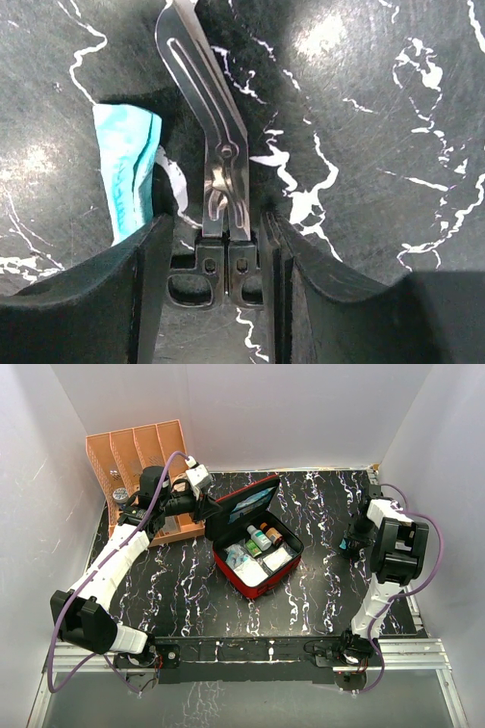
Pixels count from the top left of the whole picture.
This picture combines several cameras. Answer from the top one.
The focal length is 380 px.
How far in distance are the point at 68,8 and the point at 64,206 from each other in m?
0.07

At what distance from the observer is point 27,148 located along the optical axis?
128mm

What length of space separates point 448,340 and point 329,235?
0.430 feet

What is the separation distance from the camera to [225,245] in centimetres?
15.6

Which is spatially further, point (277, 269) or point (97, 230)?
point (97, 230)

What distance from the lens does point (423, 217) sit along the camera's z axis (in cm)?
15.6

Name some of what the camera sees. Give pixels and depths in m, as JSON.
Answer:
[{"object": "teal packet", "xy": [129, 172], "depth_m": 0.127}]

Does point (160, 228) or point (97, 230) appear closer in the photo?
point (160, 228)

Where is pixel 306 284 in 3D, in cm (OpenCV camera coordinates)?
(1.2, 2.0, 7.4)

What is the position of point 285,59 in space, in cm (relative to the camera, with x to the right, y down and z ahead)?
(1.3, -3.7, 11.4)

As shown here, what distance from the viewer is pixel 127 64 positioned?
0.11 metres

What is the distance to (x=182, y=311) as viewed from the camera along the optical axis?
0.613ft

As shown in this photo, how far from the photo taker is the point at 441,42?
0.11 metres

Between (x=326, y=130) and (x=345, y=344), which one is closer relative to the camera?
(x=345, y=344)

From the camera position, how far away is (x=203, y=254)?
0.502 feet

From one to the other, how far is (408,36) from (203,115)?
6.6 cm

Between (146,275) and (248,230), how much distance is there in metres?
0.05

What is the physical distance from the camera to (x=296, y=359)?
78 millimetres
